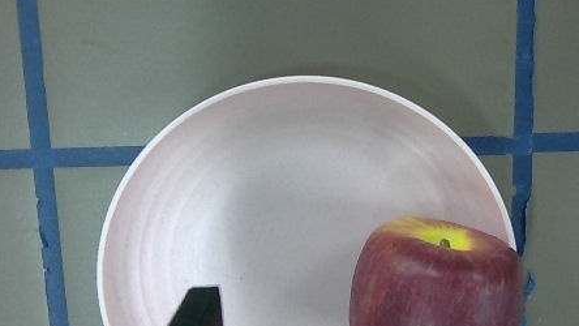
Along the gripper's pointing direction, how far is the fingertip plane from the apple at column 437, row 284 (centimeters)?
7.6 cm
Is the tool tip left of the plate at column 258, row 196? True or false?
false
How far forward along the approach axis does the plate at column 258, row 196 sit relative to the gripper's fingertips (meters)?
0.142 m
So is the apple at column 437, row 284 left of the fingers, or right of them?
right
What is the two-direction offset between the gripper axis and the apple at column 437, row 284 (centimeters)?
right: 1.7 cm and down: 2.8 cm
